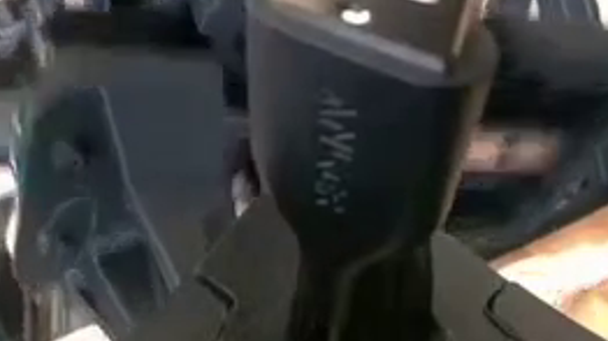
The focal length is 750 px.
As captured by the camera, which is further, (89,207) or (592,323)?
(592,323)

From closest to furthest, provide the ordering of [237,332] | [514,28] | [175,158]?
[237,332]
[175,158]
[514,28]

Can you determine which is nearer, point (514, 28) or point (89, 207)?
point (89, 207)

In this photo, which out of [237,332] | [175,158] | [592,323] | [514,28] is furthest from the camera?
[592,323]

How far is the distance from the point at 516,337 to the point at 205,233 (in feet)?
0.21

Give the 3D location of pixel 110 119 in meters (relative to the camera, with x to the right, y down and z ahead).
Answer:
(-0.032, -0.008, 0.121)

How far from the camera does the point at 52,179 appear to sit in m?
0.13

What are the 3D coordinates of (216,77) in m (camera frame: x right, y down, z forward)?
(-0.015, -0.016, 0.126)

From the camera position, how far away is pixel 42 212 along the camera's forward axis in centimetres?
13.4

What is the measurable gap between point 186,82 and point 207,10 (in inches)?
0.86

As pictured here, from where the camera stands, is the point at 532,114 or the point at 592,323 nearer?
the point at 532,114

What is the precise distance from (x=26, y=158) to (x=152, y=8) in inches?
1.46

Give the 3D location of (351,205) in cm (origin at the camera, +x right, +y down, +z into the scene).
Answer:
(0.5, 0.3, 7.6)

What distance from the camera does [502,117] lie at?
17.3 centimetres

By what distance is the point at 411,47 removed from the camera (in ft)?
0.21

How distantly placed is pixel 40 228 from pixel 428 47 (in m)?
0.10

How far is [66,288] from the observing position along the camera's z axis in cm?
15.0

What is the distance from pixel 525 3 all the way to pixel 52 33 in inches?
21.47

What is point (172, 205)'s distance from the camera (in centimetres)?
12.2

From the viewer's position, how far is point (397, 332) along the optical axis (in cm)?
7.5

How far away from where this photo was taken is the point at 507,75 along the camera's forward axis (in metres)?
0.16

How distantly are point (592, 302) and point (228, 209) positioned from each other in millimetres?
516

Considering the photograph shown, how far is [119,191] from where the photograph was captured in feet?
0.44
